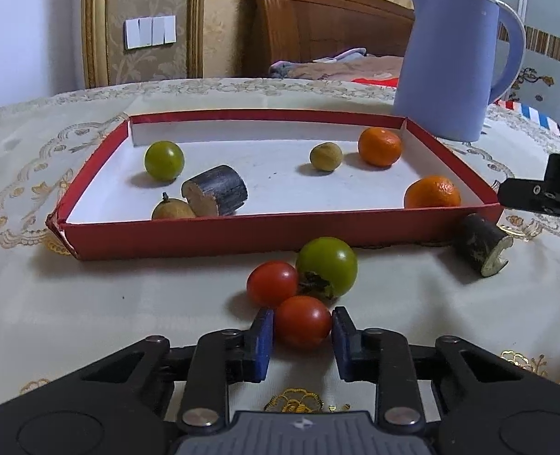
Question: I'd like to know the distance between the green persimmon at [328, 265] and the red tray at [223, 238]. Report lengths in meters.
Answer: ~0.06 m.

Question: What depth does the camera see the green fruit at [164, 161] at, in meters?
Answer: ~0.27 m.

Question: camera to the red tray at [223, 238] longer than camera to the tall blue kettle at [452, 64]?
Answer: No.

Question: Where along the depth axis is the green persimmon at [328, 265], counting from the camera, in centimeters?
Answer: ~18 cm.

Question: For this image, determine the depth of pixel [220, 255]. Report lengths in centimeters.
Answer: ~21 cm.

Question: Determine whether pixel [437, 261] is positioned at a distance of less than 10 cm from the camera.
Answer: No.

